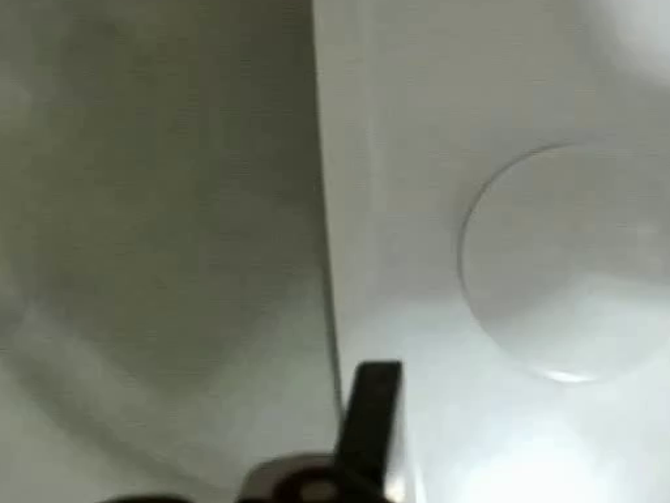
In three-dimensional space, how far apart are the surface at (264, 11) and the surface at (287, 303)? Use m. -> 0.072 m
Please tell me the depth of the surface at (601, 416) as seen from the camera. Use m. -> 0.237 m
How far does the surface at (264, 11) lie from the point of view of this shot? Use m. -> 0.240 m
How far does the surface at (47, 357) lie from the point of view of this shot? Use m. -> 0.255 m
Give me the range from the camera to the surface at (139, 94). Use m. -> 0.245 m
Where along the depth axis is the surface at (524, 254), counting from the camera? Use m. -> 0.238 m
